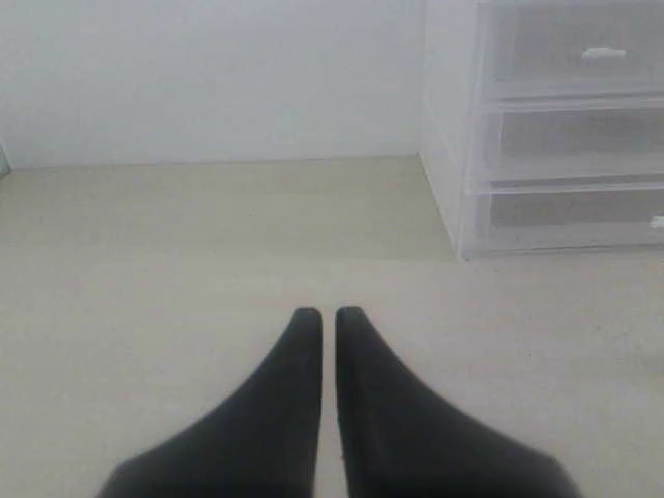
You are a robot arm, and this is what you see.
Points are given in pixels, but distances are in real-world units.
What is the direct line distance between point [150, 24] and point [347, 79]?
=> 23.8 centimeters
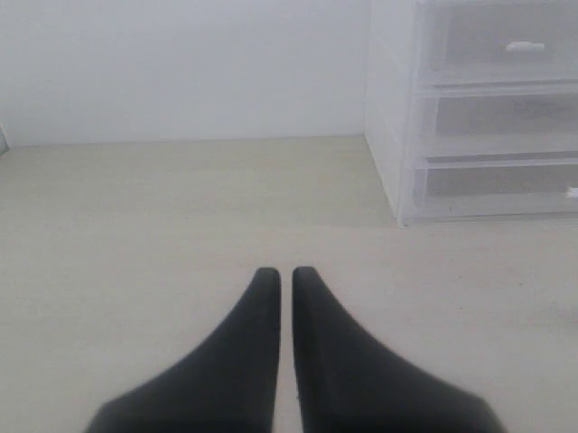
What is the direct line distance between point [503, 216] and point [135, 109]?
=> 51.8 centimeters
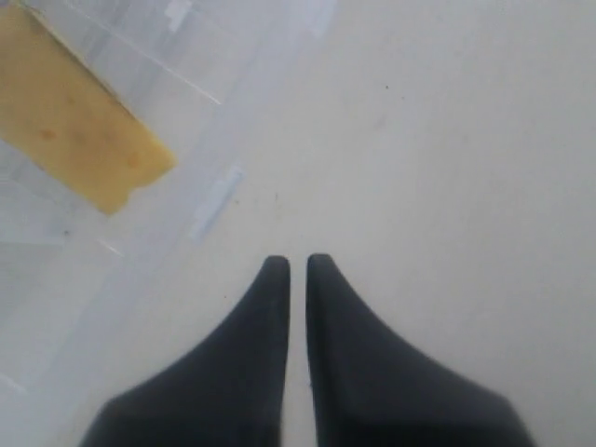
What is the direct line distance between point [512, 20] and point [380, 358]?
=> 32.8 centimeters
